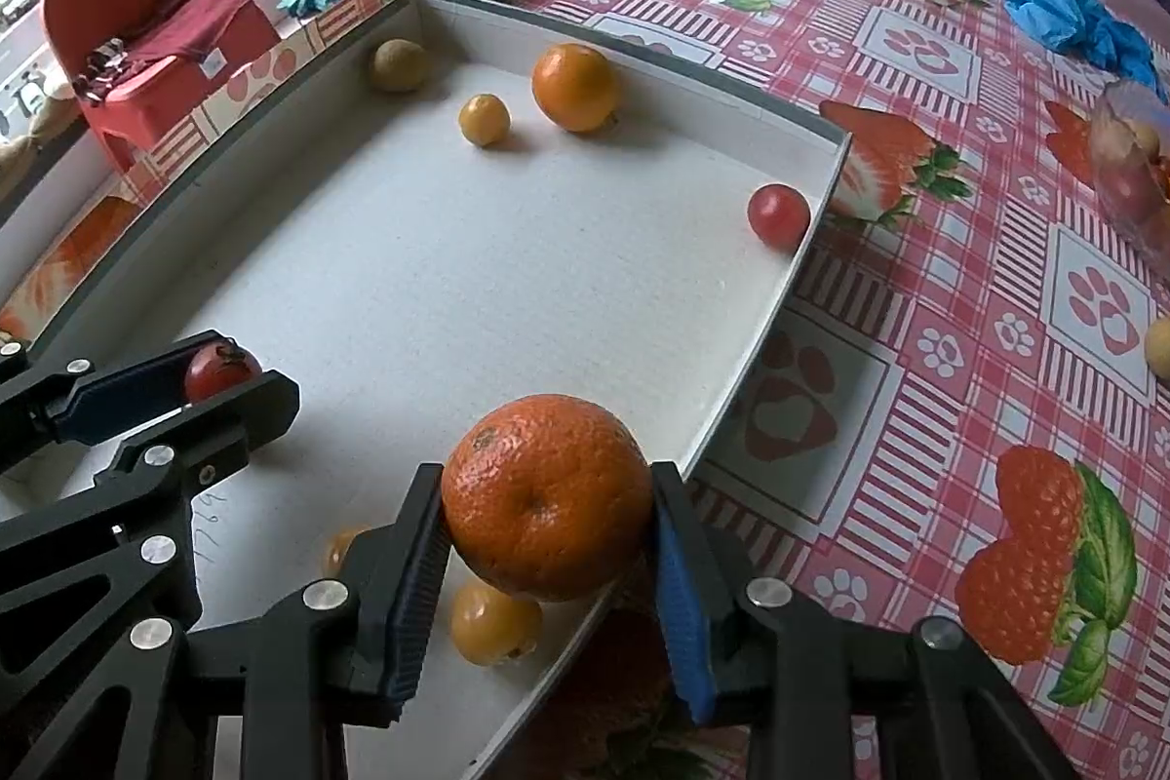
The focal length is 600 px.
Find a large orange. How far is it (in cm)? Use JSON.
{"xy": [545, 489], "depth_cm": 9.8}
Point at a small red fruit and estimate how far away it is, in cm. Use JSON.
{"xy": [219, 366], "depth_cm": 14.1}
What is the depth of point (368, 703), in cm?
6.5
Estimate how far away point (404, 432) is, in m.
0.175
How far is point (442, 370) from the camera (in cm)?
18.5
